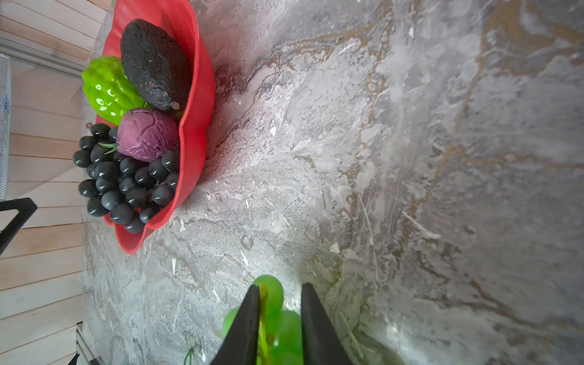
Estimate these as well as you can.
Image question: is the red petalled fruit bowl at pixel (171,14) up or down from the purple-pink ball?
Answer: up
In the photo, do the fingertips sit to the right or to the left of the red petalled fruit bowl at pixel (171,14)?
Answer: right
Is the purple-pink ball to the left or right of the gripper in the image?
Answer: left
Would a 130 mm advance along the gripper axis move the fingertips beyond the level of the red petalled fruit bowl at pixel (171,14)? True or false?
Answer: False
